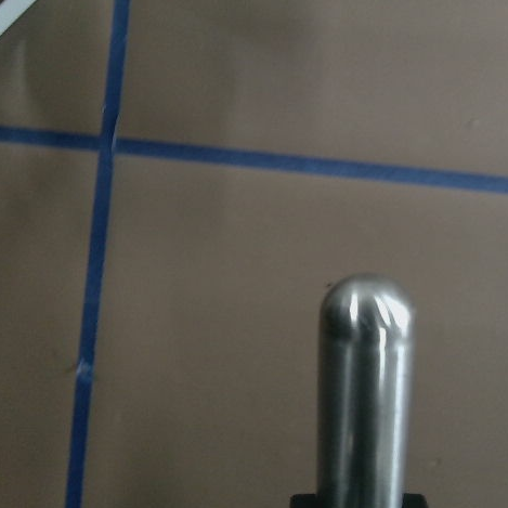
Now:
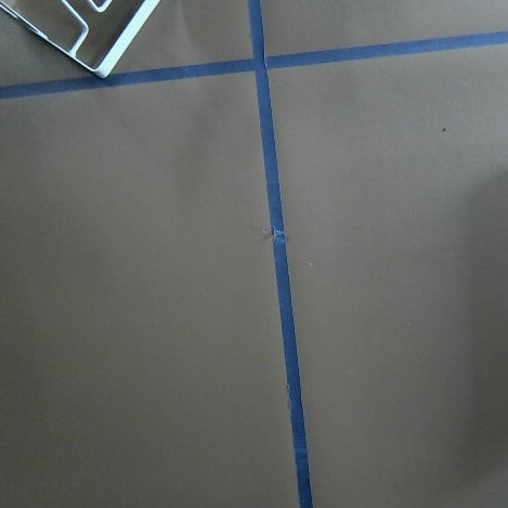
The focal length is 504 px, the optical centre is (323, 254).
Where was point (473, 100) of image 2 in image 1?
[377, 255]
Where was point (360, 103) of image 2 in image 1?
[224, 226]
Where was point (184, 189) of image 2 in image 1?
out of view
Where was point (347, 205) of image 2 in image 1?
[178, 356]
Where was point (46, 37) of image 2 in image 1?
out of view
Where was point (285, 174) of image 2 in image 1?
[109, 297]
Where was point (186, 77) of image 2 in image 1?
[12, 142]
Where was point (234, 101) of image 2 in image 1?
[65, 186]
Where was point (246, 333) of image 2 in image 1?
[23, 483]
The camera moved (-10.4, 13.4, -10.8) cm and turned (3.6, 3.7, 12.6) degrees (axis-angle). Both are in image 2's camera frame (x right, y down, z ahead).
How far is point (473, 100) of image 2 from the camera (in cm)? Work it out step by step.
Match in image 1: (377, 255)
Lens distortion: small
Without the rotation = (377, 255) rotated by (-3.6, -3.7, -12.6) degrees = (347, 278)
Disparity in y = 278 - 100 = 178 px
Pixels from centre = 278 - 254 = 24 px
Depth = (focal length * move down - pixels from centre * move ahead) / disparity = (504 * 13.4 - 24 * (-10.8)) / 178 = (6753.6 - (-259.2)) / 178 = 7012.8 / 178 = 39.4 cm
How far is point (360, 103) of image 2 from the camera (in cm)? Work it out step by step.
Match in image 1: (224, 226)
Lens distortion: small
Without the rotation = (224, 226) rotated by (-3.6, -3.7, -12.6) degrees = (190, 283)
Disparity in y = 283 - 103 = 180 px
Pixels from centre = 283 - 254 = 29 px
Depth = (focal length * move down - pixels from centre * move ahead) / disparity = (504 * 13.4 - 29 * (-10.8)) / 180 = (6753.6 - (-313.2)) / 180 = 7066.8 / 180 = 39.3 cm
